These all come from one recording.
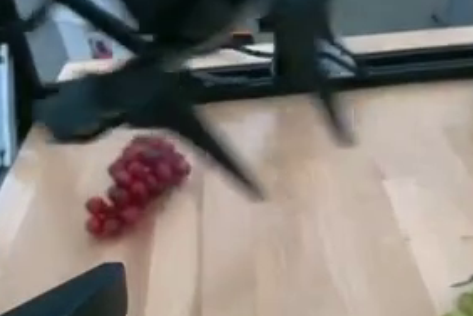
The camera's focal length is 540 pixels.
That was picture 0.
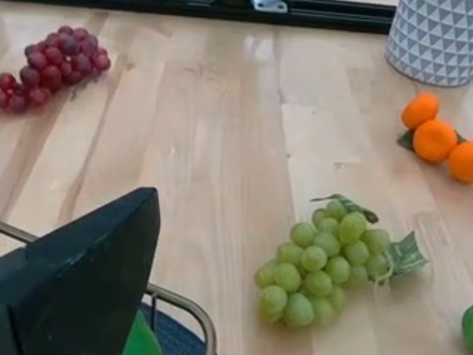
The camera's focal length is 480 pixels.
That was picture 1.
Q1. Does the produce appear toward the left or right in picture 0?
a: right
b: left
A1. b

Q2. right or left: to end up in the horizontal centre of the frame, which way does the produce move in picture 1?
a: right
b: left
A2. a

